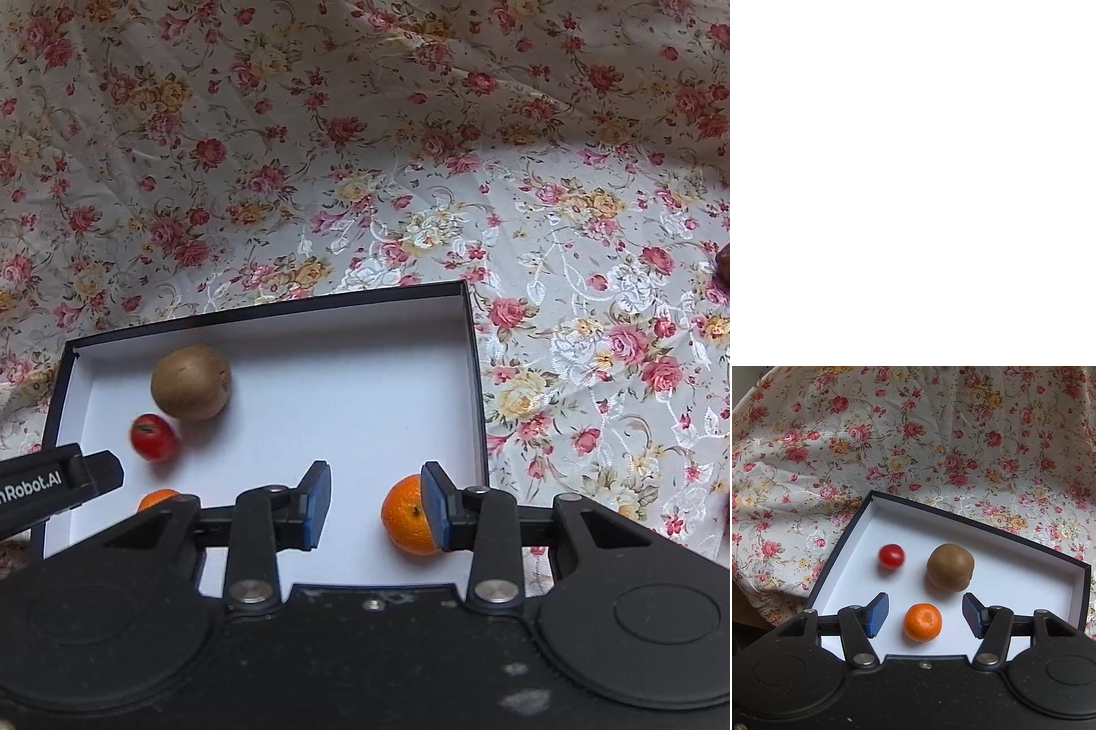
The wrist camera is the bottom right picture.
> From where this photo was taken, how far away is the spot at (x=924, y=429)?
25.1 centimetres.
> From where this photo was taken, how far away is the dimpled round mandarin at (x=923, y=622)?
20.1 centimetres.
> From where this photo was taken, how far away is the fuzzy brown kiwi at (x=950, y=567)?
21.3 centimetres.
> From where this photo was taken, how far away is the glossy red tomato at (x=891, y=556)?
23.4 centimetres.
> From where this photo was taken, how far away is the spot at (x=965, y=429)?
25.1 centimetres.
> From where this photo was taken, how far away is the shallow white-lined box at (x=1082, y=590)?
19.4 centimetres.
